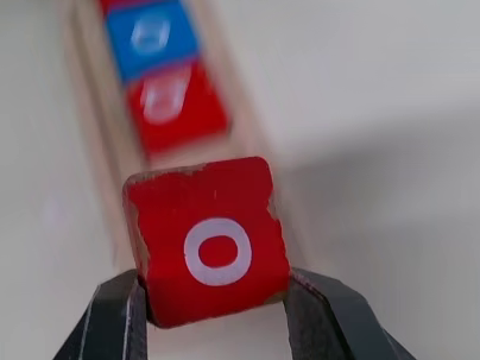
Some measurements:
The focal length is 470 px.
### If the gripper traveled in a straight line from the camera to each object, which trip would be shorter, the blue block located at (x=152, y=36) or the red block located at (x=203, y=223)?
the red block

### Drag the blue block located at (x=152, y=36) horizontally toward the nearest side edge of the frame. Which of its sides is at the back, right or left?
right

